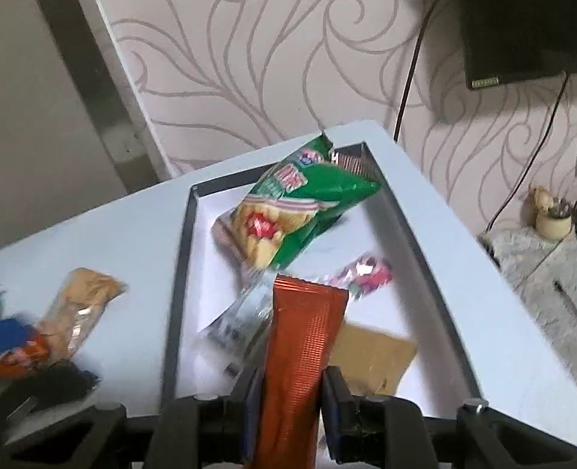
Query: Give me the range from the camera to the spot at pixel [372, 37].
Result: 0.578 meters from the camera.
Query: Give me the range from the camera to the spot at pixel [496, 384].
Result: 0.233 meters from the camera.
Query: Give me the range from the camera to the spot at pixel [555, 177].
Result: 0.753 meters from the camera.
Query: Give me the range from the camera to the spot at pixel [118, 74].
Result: 0.528 meters from the camera.
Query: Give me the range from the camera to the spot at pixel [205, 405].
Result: 0.091 meters from the camera.
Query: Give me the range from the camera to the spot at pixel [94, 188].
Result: 0.602 meters from the camera.
